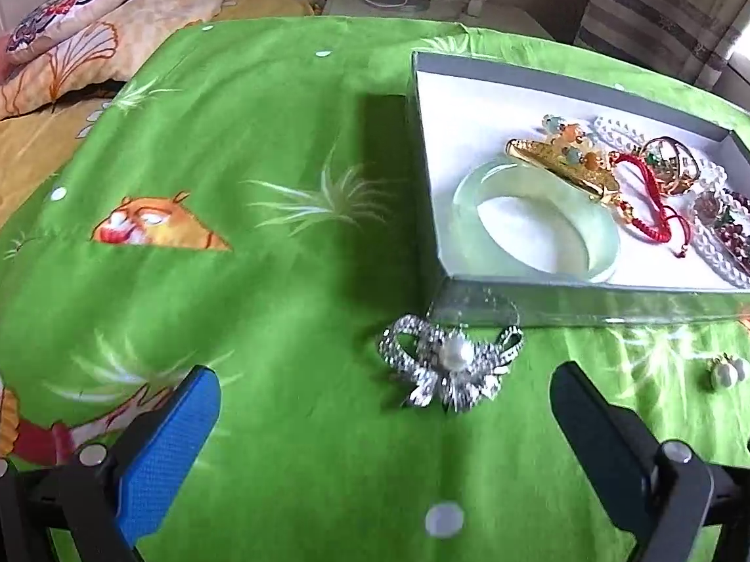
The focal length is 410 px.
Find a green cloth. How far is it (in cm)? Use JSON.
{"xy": [295, 554], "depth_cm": 9.6}
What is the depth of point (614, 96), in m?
0.24
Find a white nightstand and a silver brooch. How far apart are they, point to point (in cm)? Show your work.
White nightstand: pixel (503, 18), depth ≈ 79.2 cm
Silver brooch: pixel (452, 367), depth ≈ 12.8 cm
Offset in the image plane ≈ 63.8 cm
Depth offset = 79.2 − 12.8 = 66.4 cm
Straight-line distance = √(offset in the image plane² + depth offset²) = √(63.8² + 66.4²) = 92.1 cm
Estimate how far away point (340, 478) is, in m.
0.11
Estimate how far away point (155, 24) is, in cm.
53.7
